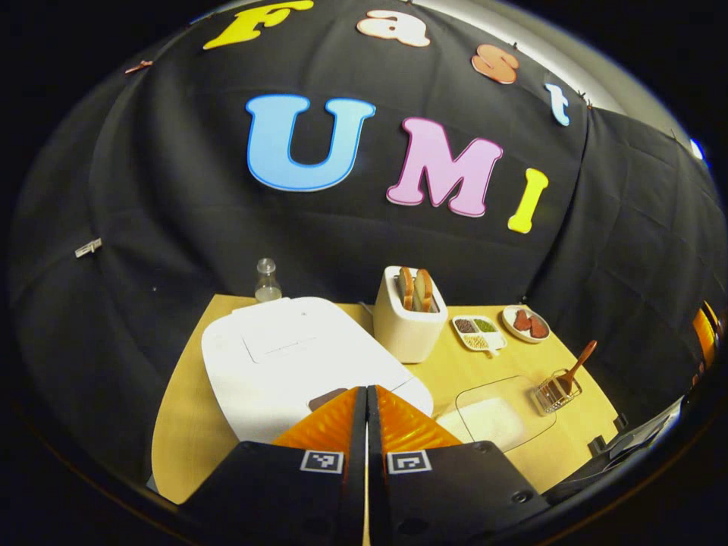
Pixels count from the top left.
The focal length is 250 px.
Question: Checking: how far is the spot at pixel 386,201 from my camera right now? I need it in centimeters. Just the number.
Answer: 63.3

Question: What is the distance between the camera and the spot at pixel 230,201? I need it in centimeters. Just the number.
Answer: 53.4

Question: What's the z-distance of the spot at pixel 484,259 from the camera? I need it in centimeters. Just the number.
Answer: 79.5

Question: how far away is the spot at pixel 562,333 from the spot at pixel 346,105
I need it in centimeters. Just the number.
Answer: 141.8

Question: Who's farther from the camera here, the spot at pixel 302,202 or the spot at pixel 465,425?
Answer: spot at pixel 302,202

